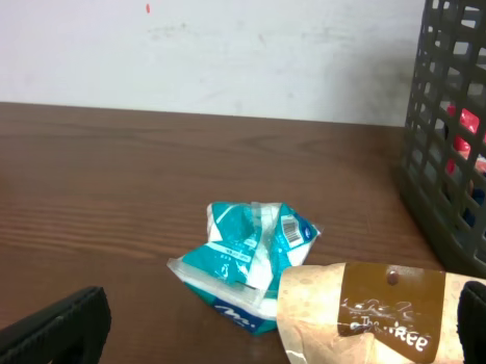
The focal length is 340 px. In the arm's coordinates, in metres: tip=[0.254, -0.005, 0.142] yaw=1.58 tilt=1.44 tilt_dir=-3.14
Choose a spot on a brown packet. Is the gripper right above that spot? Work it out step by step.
Brown packet: pixel (366, 316)
Spot straight below the gripper: below the picture
Error right in the picture ≈ 0.073 m
Error up in the picture ≈ 0.081 m
Picture right, in the arm's axes = (cos(yaw), sin(yaw)) = (cos(1.58), sin(1.58)) = (-0.009, 1.000)
Picture up, in the arm's axes = (-sin(yaw), cos(yaw)) = (-1.000, -0.009)
Move = error right × picture right + error up × picture up = 0.073 × (-0.009, 1.000) + 0.081 × (-1.000, -0.009) = (-0.082, 0.072) m
Goal = tip + move = (0.254, -0.005) + (-0.082, 0.072) = (0.172, 0.067) m
Length of the move = √((-0.082)² + 0.072²) = 0.109 m
Lined up (within 0.02 m)? 0.109 ≥ 0.02, so no
